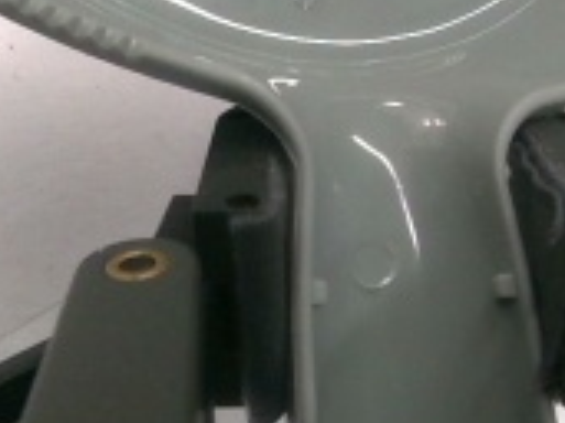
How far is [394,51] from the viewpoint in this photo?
4.49 inches

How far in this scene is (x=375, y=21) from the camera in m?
0.117

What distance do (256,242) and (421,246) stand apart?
2.4cm

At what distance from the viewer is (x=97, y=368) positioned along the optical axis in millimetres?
64

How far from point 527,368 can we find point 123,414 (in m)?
0.049

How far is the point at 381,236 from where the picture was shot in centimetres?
9.3

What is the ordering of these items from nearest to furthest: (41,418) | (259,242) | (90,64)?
(41,418) → (259,242) → (90,64)

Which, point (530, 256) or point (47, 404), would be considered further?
point (530, 256)

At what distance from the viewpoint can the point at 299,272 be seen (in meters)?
0.087

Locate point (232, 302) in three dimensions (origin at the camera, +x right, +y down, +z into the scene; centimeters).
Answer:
(-0.5, 1.0, 8.2)

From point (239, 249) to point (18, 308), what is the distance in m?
0.124

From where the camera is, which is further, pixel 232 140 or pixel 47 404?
pixel 232 140

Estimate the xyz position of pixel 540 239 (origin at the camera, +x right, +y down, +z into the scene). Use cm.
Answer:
(3.3, 0.4, 8.8)

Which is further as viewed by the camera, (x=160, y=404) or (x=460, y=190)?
(x=460, y=190)

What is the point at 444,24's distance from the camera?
0.117 m

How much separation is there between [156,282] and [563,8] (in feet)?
0.282

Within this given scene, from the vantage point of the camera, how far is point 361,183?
0.315 ft

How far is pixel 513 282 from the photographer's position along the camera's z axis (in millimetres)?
88

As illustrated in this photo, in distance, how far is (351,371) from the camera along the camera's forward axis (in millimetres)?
85

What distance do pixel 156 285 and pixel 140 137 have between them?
152 millimetres

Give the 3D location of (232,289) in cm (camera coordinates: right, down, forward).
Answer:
(-0.5, 0.9, 8.2)

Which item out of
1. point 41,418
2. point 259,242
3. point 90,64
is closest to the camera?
point 41,418
